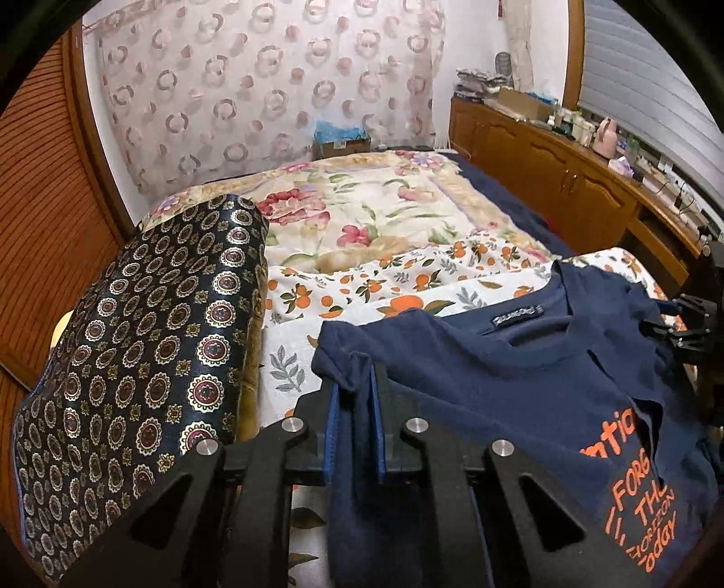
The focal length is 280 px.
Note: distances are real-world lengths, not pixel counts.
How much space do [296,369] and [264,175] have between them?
104.7 cm

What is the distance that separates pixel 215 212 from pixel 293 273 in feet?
1.143

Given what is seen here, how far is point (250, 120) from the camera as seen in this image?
4.295 ft

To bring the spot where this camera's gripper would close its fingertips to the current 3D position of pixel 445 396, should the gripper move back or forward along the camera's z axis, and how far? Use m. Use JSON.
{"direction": "forward", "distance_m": 0.036}

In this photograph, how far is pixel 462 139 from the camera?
1.585m

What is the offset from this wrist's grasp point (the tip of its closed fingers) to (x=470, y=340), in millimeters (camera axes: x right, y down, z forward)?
(83, -9, 61)

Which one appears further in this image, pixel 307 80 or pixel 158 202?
pixel 158 202

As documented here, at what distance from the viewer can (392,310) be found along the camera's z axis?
214 millimetres

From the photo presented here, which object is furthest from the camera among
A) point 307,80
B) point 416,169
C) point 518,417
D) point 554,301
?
point 307,80

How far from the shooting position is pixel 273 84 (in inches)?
46.88

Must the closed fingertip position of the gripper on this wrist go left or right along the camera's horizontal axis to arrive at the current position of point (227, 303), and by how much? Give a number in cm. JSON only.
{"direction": "left", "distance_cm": 6.0}

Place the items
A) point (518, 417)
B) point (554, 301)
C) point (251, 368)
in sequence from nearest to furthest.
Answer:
point (251, 368) < point (518, 417) < point (554, 301)

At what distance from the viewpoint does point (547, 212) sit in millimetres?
1181

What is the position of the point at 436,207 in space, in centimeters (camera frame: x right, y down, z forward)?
(25.2, -30.6, 82.3)

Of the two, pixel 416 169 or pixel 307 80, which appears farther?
pixel 307 80

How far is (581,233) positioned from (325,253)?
1.235 metres

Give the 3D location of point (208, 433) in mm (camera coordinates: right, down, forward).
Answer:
(-53, 46, 82)

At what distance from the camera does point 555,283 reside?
0.740ft

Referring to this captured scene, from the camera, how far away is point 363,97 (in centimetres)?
138.6

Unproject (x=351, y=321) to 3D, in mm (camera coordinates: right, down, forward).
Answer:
(-4, 12, 208)

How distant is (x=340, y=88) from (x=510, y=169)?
43.92 inches

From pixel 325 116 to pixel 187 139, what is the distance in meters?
0.859

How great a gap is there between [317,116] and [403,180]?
3.076 feet

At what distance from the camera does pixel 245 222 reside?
16.3 centimetres

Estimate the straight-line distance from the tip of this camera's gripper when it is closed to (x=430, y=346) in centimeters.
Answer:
7.9

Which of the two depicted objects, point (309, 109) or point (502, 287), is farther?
point (309, 109)

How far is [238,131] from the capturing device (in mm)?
1334
